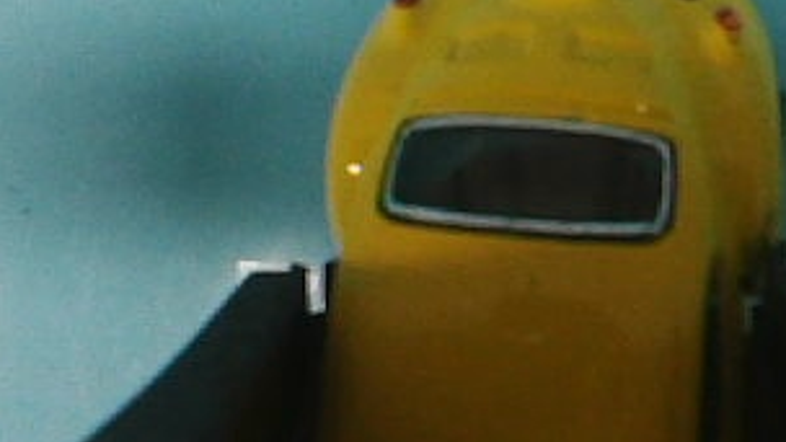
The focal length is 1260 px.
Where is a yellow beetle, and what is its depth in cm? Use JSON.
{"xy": [557, 143], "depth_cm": 11.5}
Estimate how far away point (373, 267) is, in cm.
11.2
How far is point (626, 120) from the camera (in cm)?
11.4
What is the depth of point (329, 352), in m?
0.11
